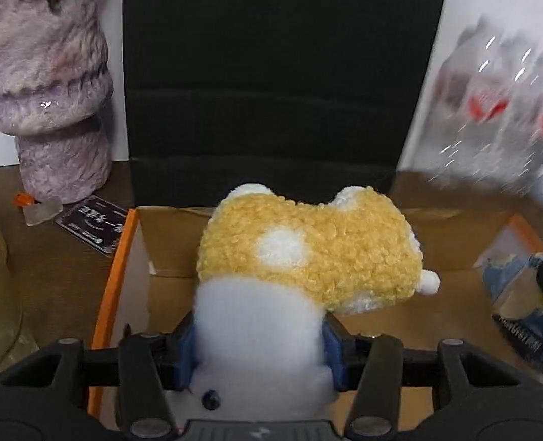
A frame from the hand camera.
Looking through the camera, point (x=369, y=25) is about ten inches away.
The photo places point (x=133, y=352) at a depth of four inches.
Between point (x=152, y=298) and point (x=477, y=182), the distance is eighteen inches.
